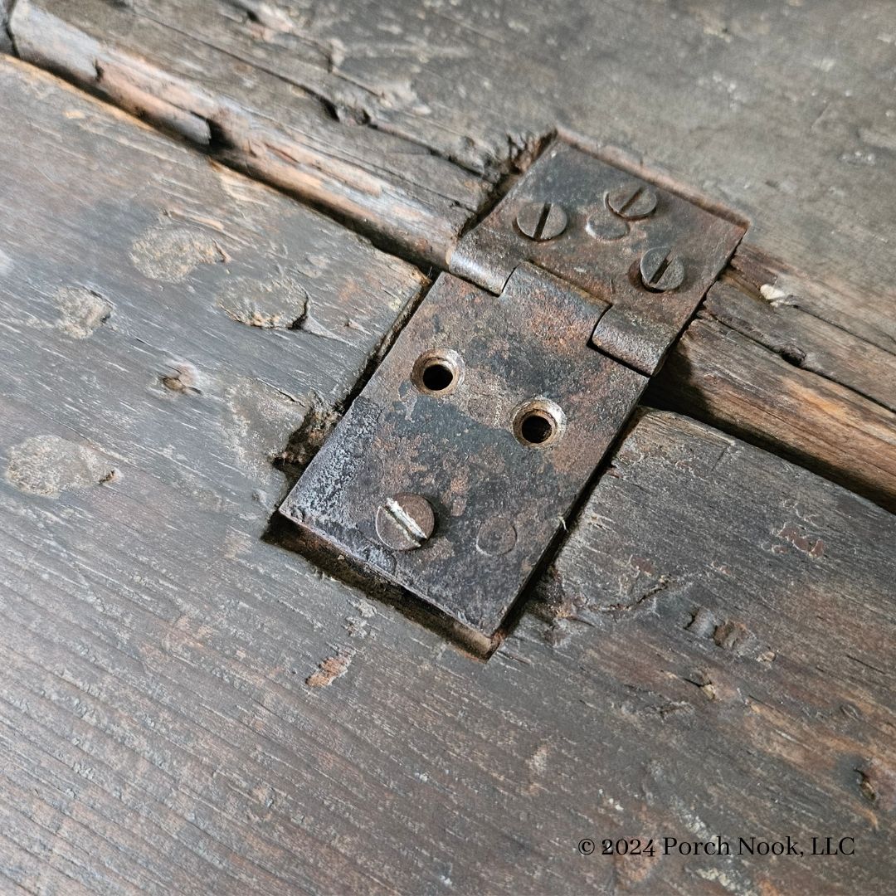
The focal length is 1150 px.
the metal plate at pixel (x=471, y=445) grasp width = 3.4 centimetres
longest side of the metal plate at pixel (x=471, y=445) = 4.9 centimetres
